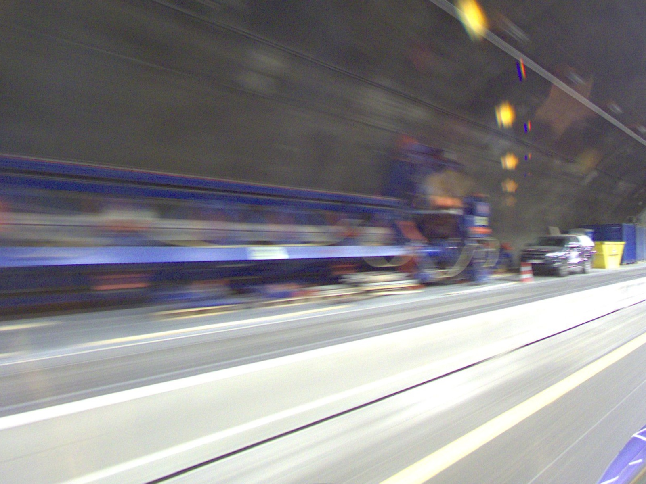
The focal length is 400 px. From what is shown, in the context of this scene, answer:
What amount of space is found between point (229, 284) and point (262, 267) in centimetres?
92

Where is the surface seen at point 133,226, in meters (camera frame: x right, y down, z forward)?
(-3.40, -0.26, 7.18)

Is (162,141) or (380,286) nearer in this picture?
(162,141)

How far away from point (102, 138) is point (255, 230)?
3.80m

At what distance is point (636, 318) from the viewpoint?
763 centimetres

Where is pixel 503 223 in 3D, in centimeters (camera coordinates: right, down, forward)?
(965, -96, 2133)

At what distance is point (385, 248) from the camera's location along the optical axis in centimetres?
1144

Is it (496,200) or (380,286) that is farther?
(496,200)

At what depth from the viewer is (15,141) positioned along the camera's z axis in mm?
7829

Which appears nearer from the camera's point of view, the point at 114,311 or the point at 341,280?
the point at 114,311

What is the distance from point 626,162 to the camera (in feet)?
83.9

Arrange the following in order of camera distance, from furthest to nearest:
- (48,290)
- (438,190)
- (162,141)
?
1. (438,190)
2. (162,141)
3. (48,290)

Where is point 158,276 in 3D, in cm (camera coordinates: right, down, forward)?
(-353, 70, 864)

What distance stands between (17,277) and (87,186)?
190cm

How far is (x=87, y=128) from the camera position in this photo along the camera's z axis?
8457 millimetres

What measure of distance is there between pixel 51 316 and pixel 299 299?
5.03 m

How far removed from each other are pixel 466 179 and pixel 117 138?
13950mm

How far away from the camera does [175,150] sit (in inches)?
383

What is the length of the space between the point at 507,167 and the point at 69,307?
59.2 ft

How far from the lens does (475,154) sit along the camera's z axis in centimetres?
1680

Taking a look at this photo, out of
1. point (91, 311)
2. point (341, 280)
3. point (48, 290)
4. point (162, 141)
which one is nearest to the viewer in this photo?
point (91, 311)

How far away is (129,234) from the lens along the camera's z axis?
720 centimetres

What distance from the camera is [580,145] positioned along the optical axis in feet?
67.9
